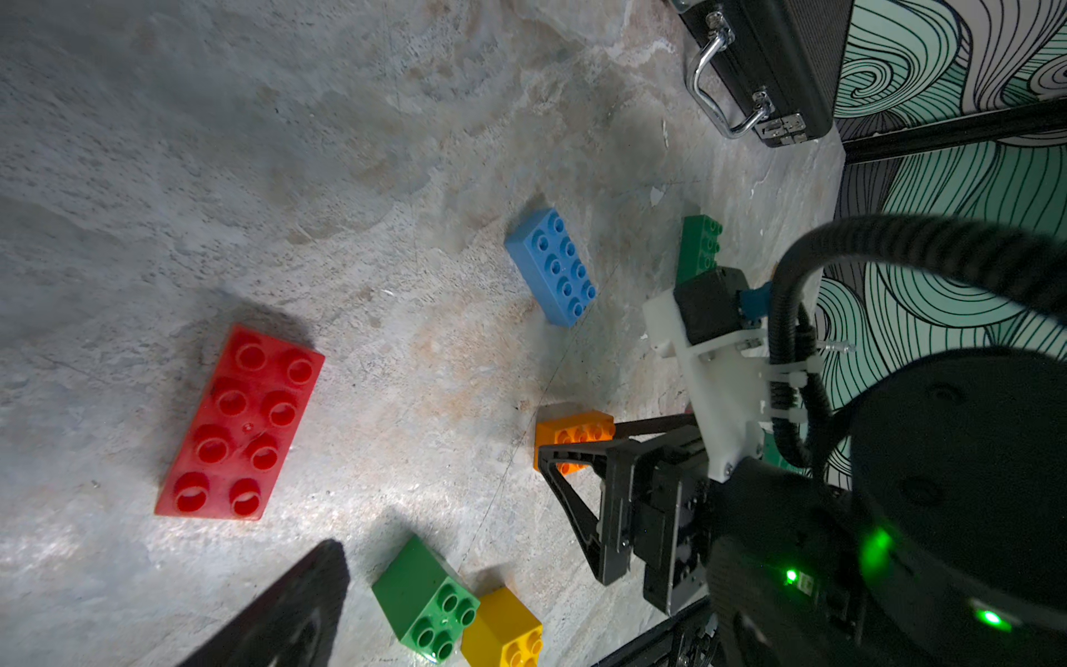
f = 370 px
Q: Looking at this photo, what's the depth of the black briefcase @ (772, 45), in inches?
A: roughly 12.2 in
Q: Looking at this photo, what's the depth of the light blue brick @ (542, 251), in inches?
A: roughly 8.4 in
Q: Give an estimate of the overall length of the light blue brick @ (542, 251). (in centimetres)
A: roughly 6.6 cm
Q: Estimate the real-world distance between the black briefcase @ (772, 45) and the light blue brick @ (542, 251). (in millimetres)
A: roughly 285 mm
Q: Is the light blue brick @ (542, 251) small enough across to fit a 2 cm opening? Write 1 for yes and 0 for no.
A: 0
